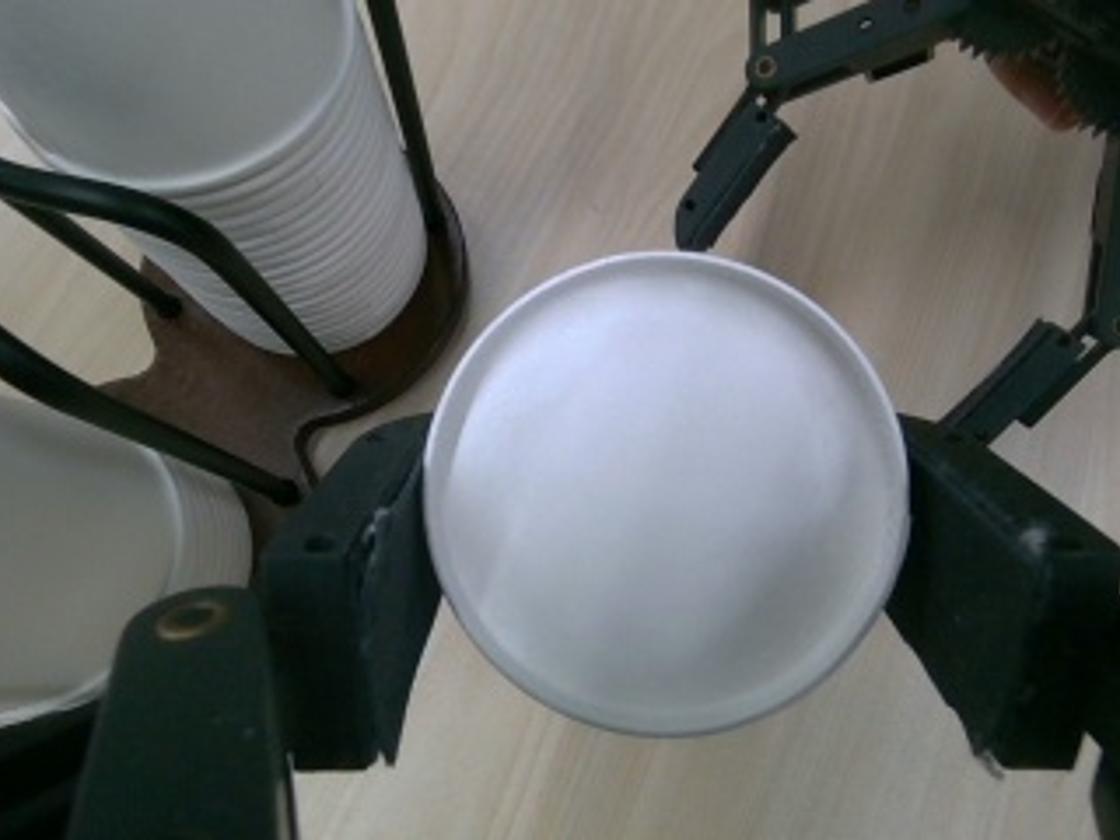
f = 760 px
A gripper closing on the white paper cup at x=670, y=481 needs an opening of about 6 centimeters.
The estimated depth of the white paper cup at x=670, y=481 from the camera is 9 centimeters.
